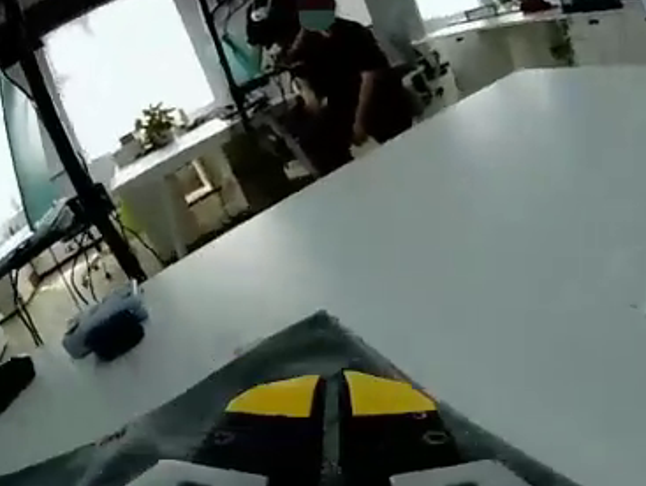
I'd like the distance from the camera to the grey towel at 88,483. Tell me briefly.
Estimated at 17.7cm.
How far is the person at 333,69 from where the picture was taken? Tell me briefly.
Roughly 181.3cm from the viewpoint.
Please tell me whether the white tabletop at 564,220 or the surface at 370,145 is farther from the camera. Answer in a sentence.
The surface at 370,145 is further.
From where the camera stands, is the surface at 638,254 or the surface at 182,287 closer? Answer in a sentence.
The nearer one is the surface at 638,254.
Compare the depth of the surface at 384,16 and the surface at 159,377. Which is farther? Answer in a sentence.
The surface at 384,16 is the farther one.
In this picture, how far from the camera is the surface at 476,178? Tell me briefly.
Somewhere near 36.5cm.
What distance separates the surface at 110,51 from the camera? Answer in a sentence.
The surface at 110,51 sits about 333.1cm away.
